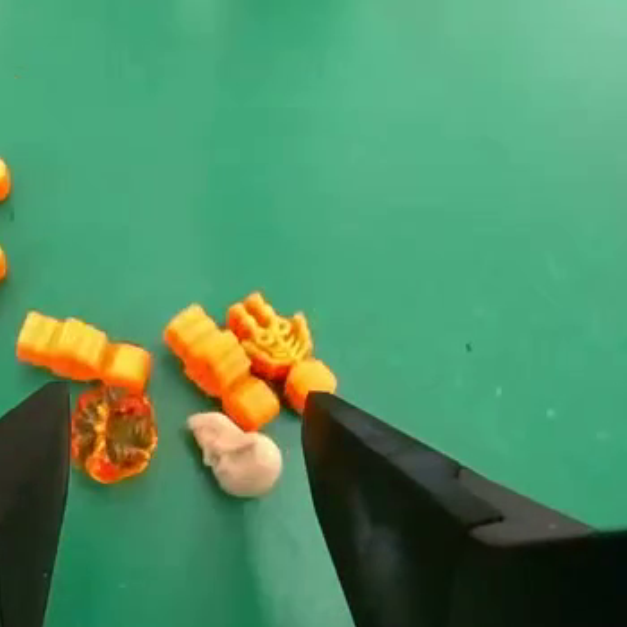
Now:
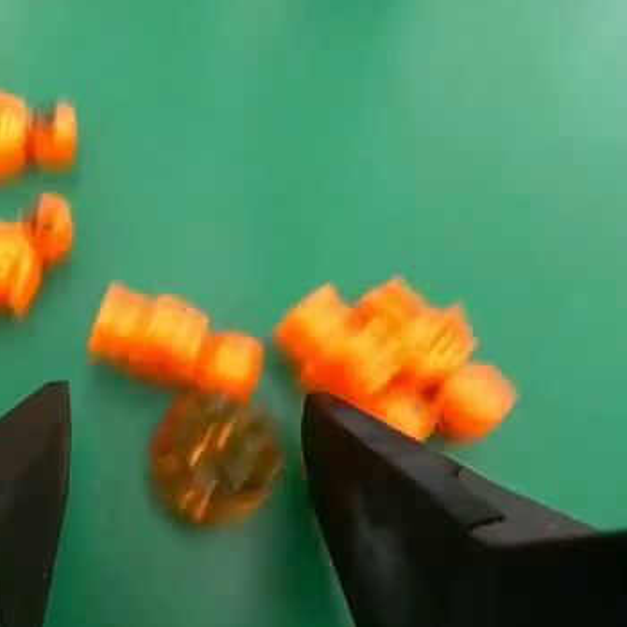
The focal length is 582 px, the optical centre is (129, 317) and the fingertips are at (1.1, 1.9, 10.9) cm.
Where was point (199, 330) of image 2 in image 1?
[98, 342]
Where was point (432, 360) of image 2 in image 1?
[278, 357]
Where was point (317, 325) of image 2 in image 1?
[189, 334]
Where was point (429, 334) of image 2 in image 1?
[276, 336]
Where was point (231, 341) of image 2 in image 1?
[124, 349]
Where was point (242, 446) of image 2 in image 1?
[134, 427]
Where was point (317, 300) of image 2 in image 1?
[189, 315]
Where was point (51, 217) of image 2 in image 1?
out of view
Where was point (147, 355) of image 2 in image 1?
[59, 363]
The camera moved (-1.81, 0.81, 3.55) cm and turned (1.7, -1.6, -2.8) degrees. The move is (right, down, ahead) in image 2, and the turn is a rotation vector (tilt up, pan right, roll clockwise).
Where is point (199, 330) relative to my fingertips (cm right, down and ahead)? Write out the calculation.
Same point in image 1: (98, 342)
Lens distortion: small
Without the rotation = (98, 342) rotated by (-1.7, 1.6, 2.8) degrees = (113, 358)
Parallax in x = 113 - 199 = -86 px
Pixels from centre = 113 - 129 = -16 px
Depth = (focal length * move right - pixels from centre * move ahead) / parallax = (582 * (-1.81) - (-16) * 3.55) / (-86) = (-1053.42 - (-56.8)) / (-86) = -996.62 / (-86) = 11.6 cm
Right of the camera = (x - centre x) * depth / focal length = (199 - 129) * 11.6 / 582 = 1.4 cm
Down from the camera = (y - centre y) * depth / focal length = (330 - 317) * 11.6 / 582 = 0.3 cm
From the fingertips = (right, down, depth) - fingertips = (1.4, 0.3, 11.6) - (1.1, 1.9, 10.9) = (0.3, -1.6, 0.7) cm
Would the fingertips close on that exact spot? maybe
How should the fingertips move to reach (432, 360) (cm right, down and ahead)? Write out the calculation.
Same point in image 1: (278, 357)
Lens distortion: small
Without the rotation = (278, 357) rotated by (-1.7, 1.6, 2.8) degrees = (293, 382)
Parallax in x = 293 - 432 = -139 px
Pixels from centre = 293 - 129 = 164 px
Depth = (focal length * move right - pixels from centre * move ahead) / parallax = (582 * (-1.81) - 164 * 3.55) / (-139) = (-1053.42 - 582.2) / (-139) = -1635.62 / (-139) = 11.8 cm
Right of the camera = (x - centre x) * depth / focal length = (432 - 129) * 11.8 / 582 = 6.1 cm
Down from the camera = (y - centre y) * depth / focal length = (360 - 317) * 11.8 / 582 = 0.9 cm
From the fingertips = (right, down, depth) - fingertips = (6.1, 0.9, 11.8) - (1.1, 1.9, 10.9) = (5.0, -1.0, 0.9) cm
Would the fingertips close on that exact spot? no
